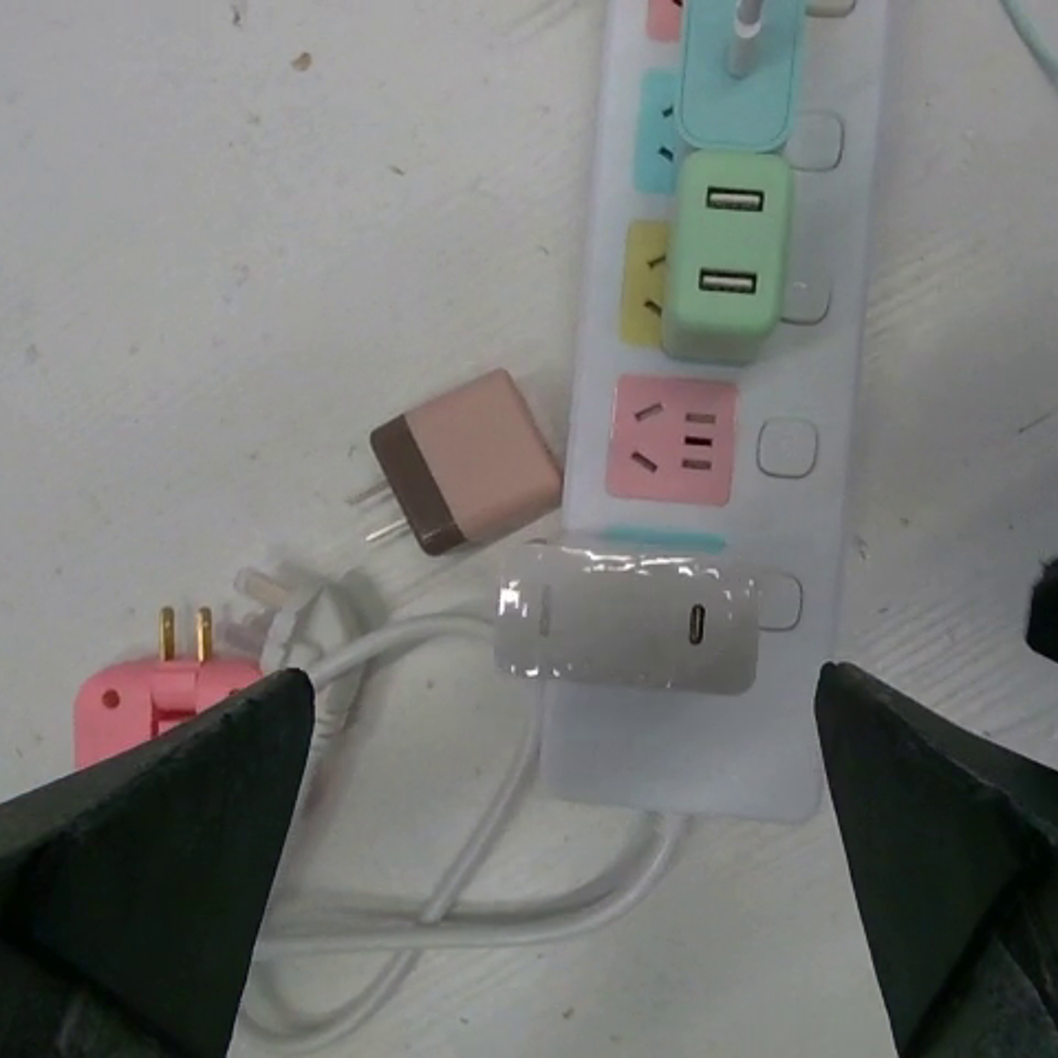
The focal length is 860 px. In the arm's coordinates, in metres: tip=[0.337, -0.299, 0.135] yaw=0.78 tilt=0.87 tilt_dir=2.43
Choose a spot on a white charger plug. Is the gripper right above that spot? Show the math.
White charger plug: pixel (627, 624)
Where the gripper would land: (586, 657)
Error right in the picture ≈ 0.008 m
Error up in the picture ≈ 0.007 m
Picture right, in the arm's axes = (cos(yaw), sin(yaw)) = (cos(0.78), sin(0.78)) = (0.711, 0.703)
Picture up, in the arm's axes = (-sin(yaw), cos(yaw)) = (-0.703, 0.711)
Move = error right × picture right + error up × picture up = 0.008 × (0.711, 0.703) + 0.007 × (-0.703, 0.711) = (0.001, 0.011) m
Goal = tip + move = (0.337, -0.299) + (0.001, 0.011) = (0.338, -0.288) m
Length of the move = √(0.001² + 0.011²) = 0.011 m
Lined up (within 0.02 m)? 0.011 < 0.02, so yes
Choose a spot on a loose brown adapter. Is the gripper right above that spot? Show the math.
Loose brown adapter: pixel (461, 459)
Where the gripper would land: (586, 657)
Error right in the picture ≈ -0.042 m
Error up in the picture ≈ 0.049 m
Picture right, in the arm's axes = (cos(yaw), sin(yaw)) = (cos(0.78), sin(0.78)) = (0.711, 0.703)
Picture up, in the arm's axes = (-sin(yaw), cos(yaw)) = (-0.703, 0.711)
Move = error right × picture right + error up × picture up = -0.042 × (0.711, 0.703) + 0.049 × (-0.703, 0.711) = (-0.064, 0.005) m
Goal = tip + move = (0.337, -0.299) + (-0.064, 0.005) = (0.273, -0.294) m
Length of the move = √((-0.064)² + 0.005²) = 0.064 m
Lined up (within 0.02 m)? 0.064 ≥ 0.02, so no
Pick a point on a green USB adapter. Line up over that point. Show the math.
Green USB adapter: pixel (728, 254)
Where the gripper would land: (586, 657)
Error right in the picture ≈ 0.029 m
Error up in the picture ≈ 0.088 m
Picture right, in the arm's axes = (cos(yaw), sin(yaw)) = (cos(0.78), sin(0.78)) = (0.711, 0.703)
Picture up, in the arm's axes = (-sin(yaw), cos(yaw)) = (-0.703, 0.711)
Move = error right × picture right + error up × picture up = 0.029 × (0.711, 0.703) + 0.088 × (-0.703, 0.711) = (-0.041, 0.083) m
Goal = tip + move = (0.337, -0.299) + (-0.041, 0.083) = (0.296, -0.216) m
Length of the move = √((-0.041)² + 0.083²) = 0.093 m
Already lined up (within 0.02 m)? 0.093 ≥ 0.02, so no
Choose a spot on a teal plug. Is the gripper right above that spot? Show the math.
Teal plug: pixel (746, 54)
Where the gripper would land: (586, 657)
Error right in the picture ≈ 0.033 m
Error up in the picture ≈ 0.130 m
Picture right, in the arm's axes = (cos(yaw), sin(yaw)) = (cos(0.78), sin(0.78)) = (0.711, 0.703)
Picture up, in the arm's axes = (-sin(yaw), cos(yaw)) = (-0.703, 0.711)
Move = error right × picture right + error up × picture up = 0.033 × (0.711, 0.703) + 0.130 × (-0.703, 0.711) = (-0.068, 0.116) m
Goal = tip + move = (0.337, -0.299) + (-0.068, 0.116) = (0.269, -0.183) m
Length of the move = √((-0.068)² + 0.116²) = 0.134 m
Lined up (within 0.02 m)? 0.134 ≥ 0.02, so no
